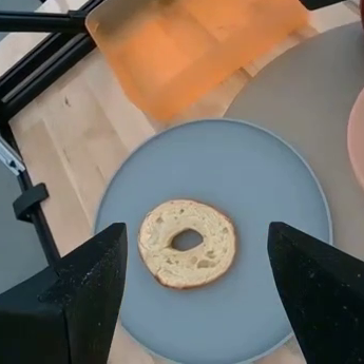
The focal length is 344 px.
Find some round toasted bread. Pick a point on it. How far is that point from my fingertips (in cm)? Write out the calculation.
Where the fingertips would meet: pixel (204, 235), depth ~ 10.9 cm
Round toasted bread: pixel (188, 243), depth ~ 37.5 cm
Ahead = object depth - fingertip depth = 37.5 - 10.9 = 26.6 cm
Right of the fingertips ~ 0.8 cm
Down from the fingertips ~ 5.4 cm
Total distance = sqrt(ahead**2 + right**2 + down**2) = sqrt(26.6**2 + 0.8**2 + 5.4**2) = 27.2 cm
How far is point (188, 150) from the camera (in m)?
0.415
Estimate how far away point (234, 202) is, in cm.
37.4
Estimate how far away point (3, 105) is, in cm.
55.9
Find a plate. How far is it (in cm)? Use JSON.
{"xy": [278, 185], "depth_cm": 36.2}
